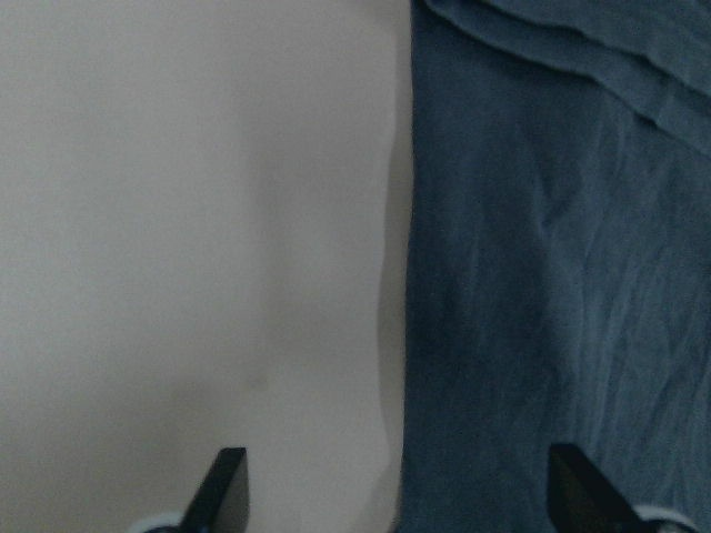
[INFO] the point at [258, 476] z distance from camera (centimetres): 20.2
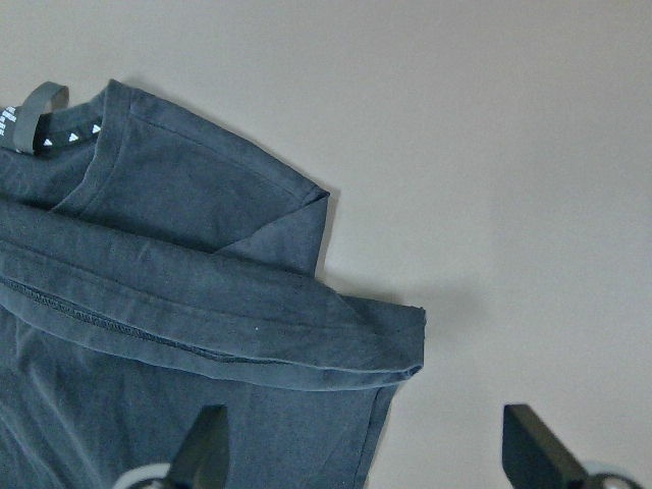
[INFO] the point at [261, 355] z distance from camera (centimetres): 27.7
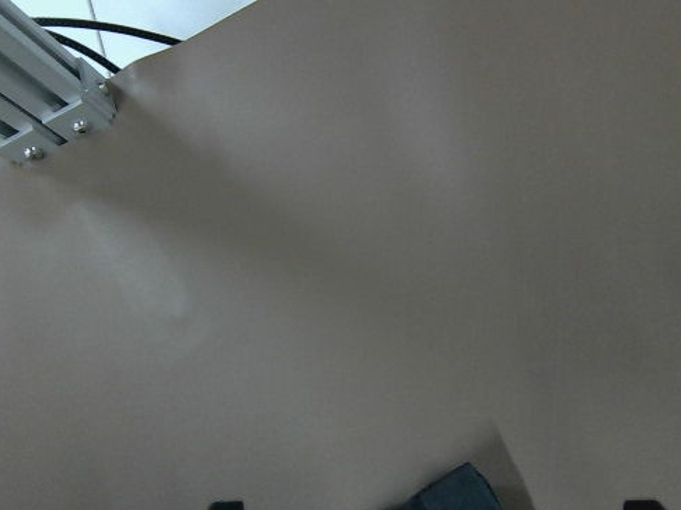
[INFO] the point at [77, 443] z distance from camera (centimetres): 35.0
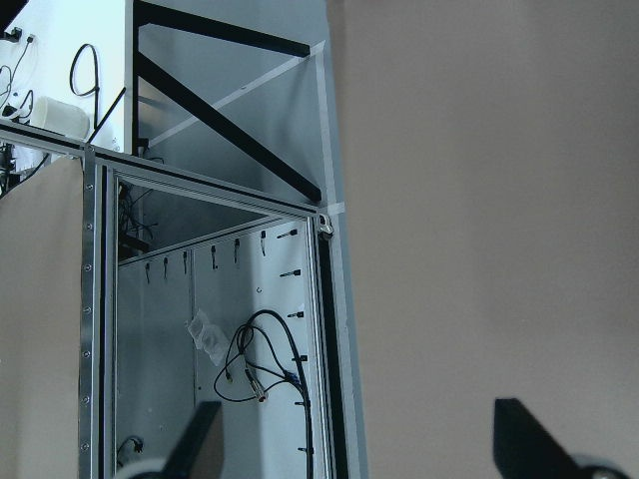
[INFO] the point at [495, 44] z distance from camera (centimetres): 44.1
